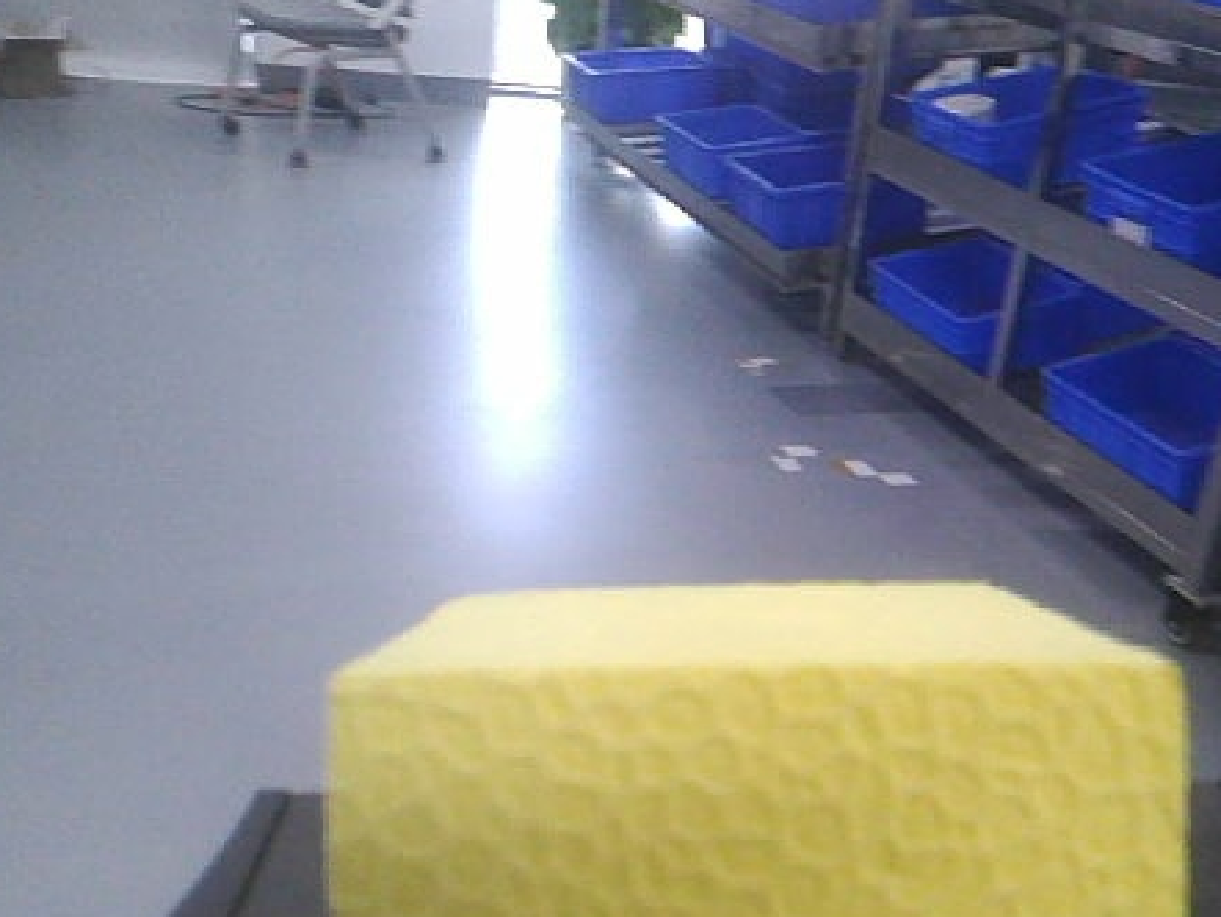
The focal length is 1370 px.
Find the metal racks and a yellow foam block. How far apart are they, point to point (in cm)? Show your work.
Metal racks: pixel (1200, 305), depth ≈ 228.5 cm
Yellow foam block: pixel (758, 899), depth ≈ 8.0 cm
Offset in the image plane ≈ 82.0 cm
Depth offset = 228.5 - 8.0 = 220.5 cm
Total distance = √(offset in the image plane² + depth offset²) = √(82.0² + 220.5²) = 235.3 cm
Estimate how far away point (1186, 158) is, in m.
2.623
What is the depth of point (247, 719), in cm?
176.3
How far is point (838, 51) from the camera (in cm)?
325.8
